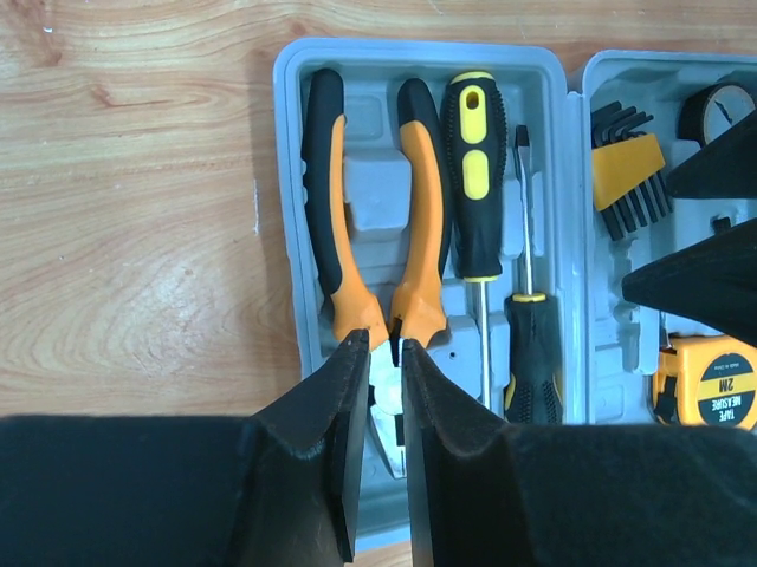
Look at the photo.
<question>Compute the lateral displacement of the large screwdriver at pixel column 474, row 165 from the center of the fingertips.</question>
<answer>right: 34 mm</answer>
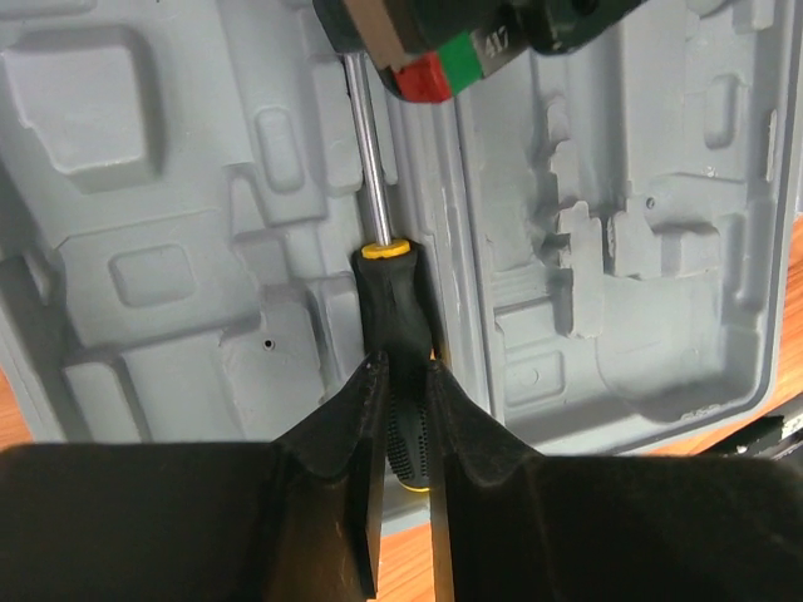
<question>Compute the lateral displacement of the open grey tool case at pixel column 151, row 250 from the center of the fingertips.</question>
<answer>left: 72 mm</answer>
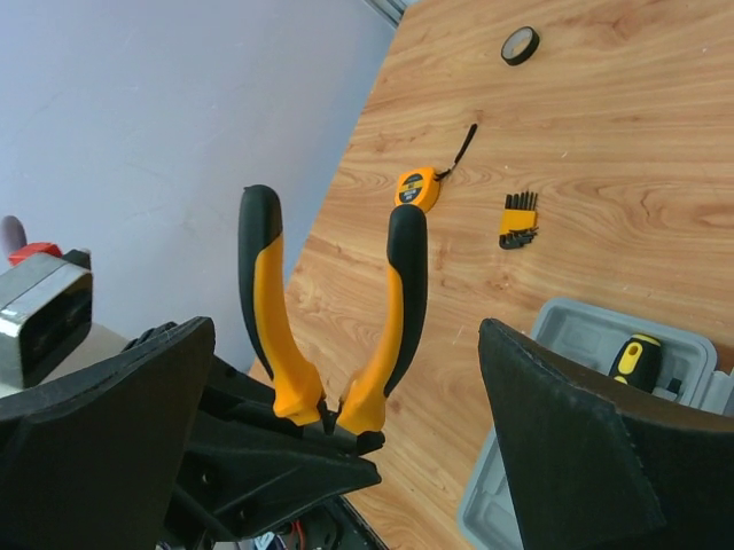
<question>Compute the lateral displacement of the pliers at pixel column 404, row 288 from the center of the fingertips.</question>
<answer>right: 20 mm</answer>
